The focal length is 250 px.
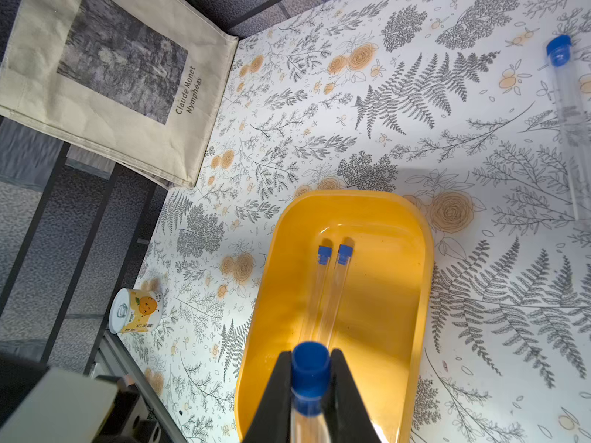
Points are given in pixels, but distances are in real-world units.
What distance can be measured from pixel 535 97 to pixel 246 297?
38.8 centimetres

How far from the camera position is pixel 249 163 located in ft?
1.479

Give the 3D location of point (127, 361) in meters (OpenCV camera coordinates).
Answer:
(-0.348, 0.271, 0.530)

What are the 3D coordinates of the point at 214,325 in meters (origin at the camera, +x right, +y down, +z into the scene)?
(-0.127, 0.153, 0.395)

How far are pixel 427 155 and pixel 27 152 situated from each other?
0.695m

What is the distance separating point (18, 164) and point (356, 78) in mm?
629

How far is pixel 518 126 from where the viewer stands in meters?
0.218

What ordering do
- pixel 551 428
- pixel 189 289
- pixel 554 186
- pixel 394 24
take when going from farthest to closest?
pixel 189 289 > pixel 394 24 > pixel 554 186 > pixel 551 428

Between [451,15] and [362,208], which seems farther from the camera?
[451,15]

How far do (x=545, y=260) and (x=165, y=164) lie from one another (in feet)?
1.956

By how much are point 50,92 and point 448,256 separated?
619 millimetres

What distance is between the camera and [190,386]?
39.1 centimetres

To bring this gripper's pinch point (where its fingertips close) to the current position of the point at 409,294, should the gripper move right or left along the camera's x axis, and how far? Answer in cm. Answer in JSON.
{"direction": "right", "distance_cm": 10.5}

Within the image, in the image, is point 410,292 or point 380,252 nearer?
point 410,292

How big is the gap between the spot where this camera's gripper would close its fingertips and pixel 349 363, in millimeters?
186

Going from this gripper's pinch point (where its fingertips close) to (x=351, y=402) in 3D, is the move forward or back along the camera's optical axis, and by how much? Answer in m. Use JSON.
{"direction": "back", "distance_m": 0.027}

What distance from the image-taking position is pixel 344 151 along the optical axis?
33.1 cm

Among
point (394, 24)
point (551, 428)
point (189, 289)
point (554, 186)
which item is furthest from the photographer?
point (189, 289)

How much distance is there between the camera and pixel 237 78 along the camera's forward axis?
0.559m

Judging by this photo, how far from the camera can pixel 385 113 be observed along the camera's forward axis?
0.307m

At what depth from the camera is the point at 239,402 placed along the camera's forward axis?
245 mm

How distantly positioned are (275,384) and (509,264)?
22.1cm

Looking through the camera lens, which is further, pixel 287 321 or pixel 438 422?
pixel 287 321

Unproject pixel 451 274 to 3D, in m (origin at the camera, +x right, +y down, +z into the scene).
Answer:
(0.143, 0.046, 0.221)

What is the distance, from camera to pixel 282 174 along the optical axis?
391 mm

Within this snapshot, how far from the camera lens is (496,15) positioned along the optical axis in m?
0.254

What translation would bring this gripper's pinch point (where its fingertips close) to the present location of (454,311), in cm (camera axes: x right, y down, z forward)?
(13.6, 2.3, 11.8)
